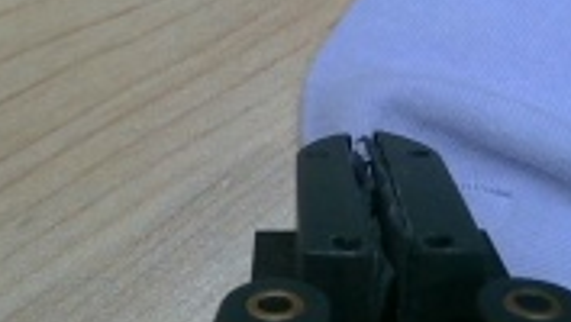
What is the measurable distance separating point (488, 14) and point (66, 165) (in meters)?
0.076

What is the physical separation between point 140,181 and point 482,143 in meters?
0.055

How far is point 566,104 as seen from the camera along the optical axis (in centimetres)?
10.8

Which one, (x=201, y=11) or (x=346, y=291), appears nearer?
(x=346, y=291)

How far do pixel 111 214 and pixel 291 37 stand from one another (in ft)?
0.154

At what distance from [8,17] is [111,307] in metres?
0.060

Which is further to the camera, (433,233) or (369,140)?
(369,140)

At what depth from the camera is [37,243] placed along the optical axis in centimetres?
11.1

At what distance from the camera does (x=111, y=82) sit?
0.125 metres

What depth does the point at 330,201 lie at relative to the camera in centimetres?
8.5

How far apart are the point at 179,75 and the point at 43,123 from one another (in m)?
0.025

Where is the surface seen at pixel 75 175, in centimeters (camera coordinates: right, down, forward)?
(-3.5, 0.2, 11.6)

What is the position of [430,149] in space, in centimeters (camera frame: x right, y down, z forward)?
(1.9, -0.2, 9.4)

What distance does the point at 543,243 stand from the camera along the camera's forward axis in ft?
0.317

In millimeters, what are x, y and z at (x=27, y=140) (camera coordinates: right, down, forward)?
(-44, -4, 119)

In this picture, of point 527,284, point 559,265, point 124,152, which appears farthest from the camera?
point 124,152

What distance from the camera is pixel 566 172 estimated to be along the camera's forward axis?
0.327ft

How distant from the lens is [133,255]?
0.362 ft

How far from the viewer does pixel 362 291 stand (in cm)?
7.6

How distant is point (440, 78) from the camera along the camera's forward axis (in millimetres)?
110

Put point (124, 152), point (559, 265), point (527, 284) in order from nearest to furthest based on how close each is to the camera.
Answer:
1. point (527, 284)
2. point (559, 265)
3. point (124, 152)

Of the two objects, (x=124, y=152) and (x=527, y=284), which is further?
(x=124, y=152)

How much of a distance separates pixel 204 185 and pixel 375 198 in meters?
0.035
